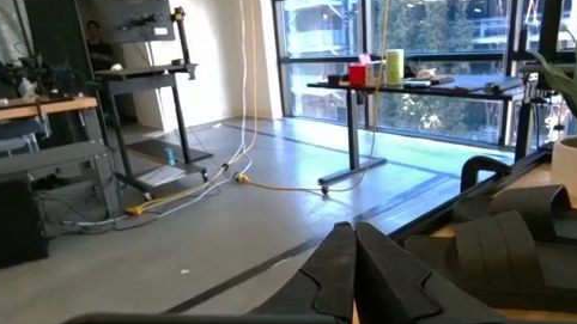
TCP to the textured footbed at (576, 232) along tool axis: 10.8 in
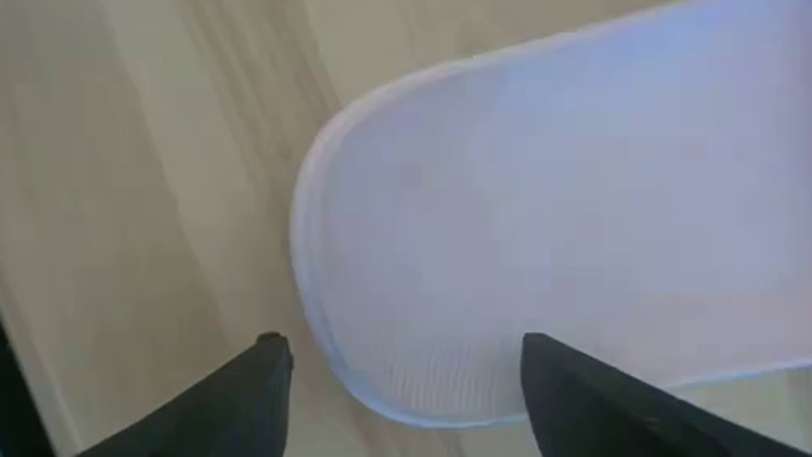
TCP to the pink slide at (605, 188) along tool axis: 1.2 in
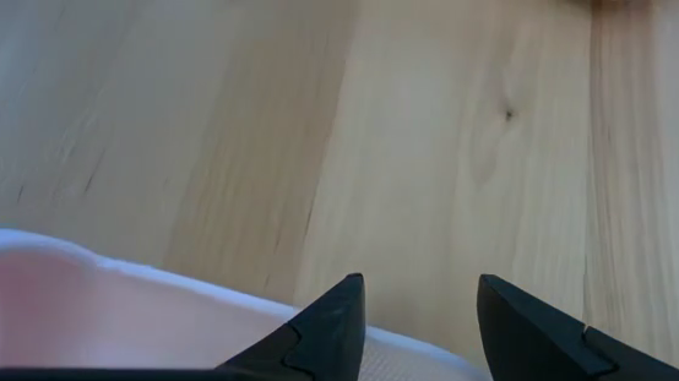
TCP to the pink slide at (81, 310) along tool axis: 0.6 in
